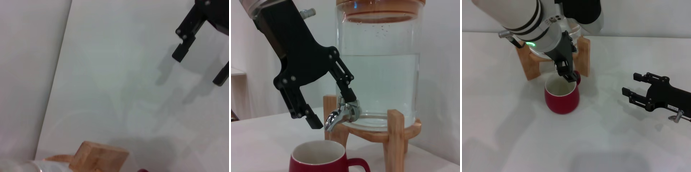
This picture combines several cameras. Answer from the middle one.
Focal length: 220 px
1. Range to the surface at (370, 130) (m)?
0.38
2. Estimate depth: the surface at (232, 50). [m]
2.17
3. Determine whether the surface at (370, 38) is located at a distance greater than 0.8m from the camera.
No
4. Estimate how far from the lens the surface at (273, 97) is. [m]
1.38
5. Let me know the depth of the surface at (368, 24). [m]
0.35
